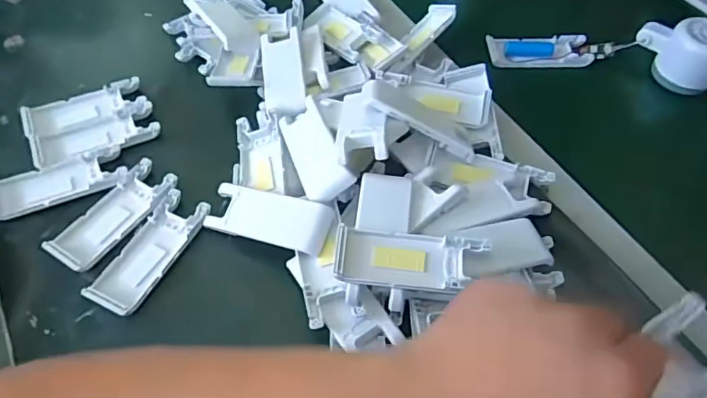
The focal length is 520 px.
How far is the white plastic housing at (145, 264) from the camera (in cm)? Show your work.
Edges: (201, 202), (105, 308)
True size ≈ 11.2 cm
Size in the image = √((201 - 105)² + (308 - 202)²) = 143 px
Depth = focal length · true size / size in the image = 520 · 11.2 / 143 = 40.7 cm
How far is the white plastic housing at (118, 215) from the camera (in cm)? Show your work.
Edges: (64, 264), (170, 173)
True size ≈ 11.4 cm
Size in the image = √((170 - 64)² + (264 - 173)²) = 140 px
Depth = focal length · true size / size in the image = 520 · 11.4 / 140 = 42.3 cm
